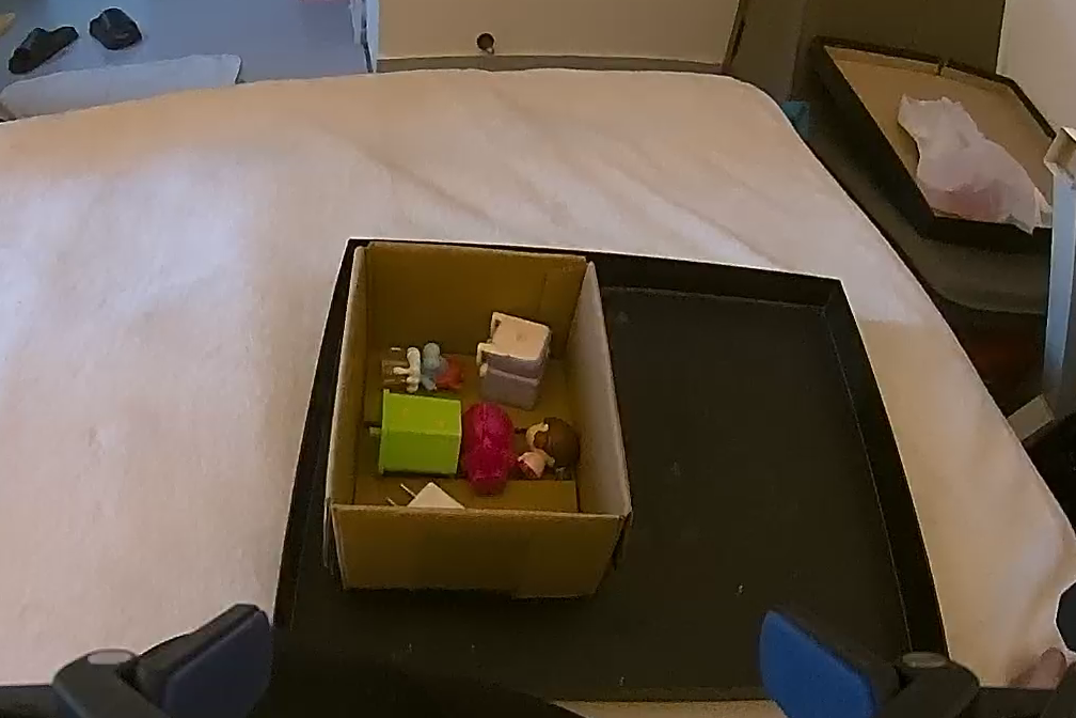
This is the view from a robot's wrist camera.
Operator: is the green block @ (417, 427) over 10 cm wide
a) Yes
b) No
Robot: b
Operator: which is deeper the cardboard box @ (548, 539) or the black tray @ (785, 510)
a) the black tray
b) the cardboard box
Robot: a
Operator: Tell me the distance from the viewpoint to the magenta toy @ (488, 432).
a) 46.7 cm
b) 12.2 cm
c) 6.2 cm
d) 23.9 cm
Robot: a
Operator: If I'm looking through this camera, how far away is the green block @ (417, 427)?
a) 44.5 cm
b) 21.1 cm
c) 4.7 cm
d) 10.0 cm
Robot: a
